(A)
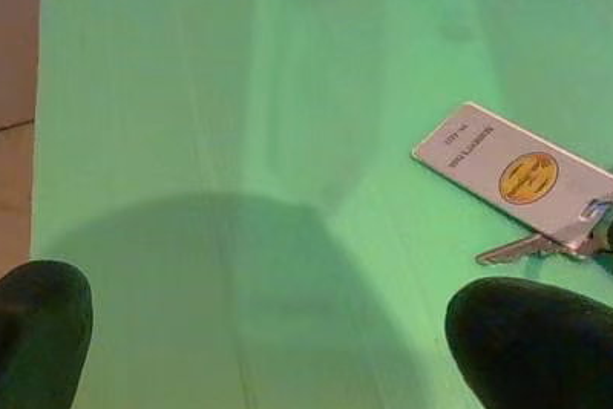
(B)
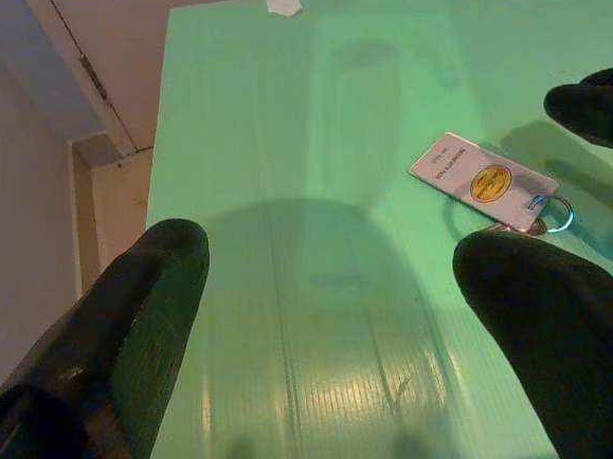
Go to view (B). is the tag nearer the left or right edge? Right
